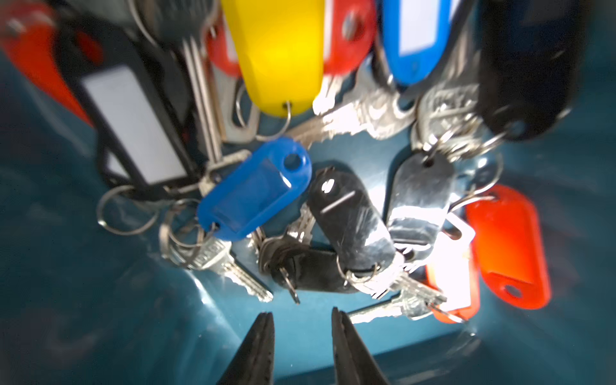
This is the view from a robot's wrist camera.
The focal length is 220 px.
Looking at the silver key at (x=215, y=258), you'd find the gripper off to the right in this shot.
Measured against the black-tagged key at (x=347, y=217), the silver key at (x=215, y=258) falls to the left in the image.
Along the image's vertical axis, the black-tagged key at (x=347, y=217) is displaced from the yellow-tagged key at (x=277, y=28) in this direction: down.
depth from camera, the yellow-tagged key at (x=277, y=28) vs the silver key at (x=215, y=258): closer
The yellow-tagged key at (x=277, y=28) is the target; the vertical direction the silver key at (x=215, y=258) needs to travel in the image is up.
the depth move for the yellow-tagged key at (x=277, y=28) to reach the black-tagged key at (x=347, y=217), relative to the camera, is farther
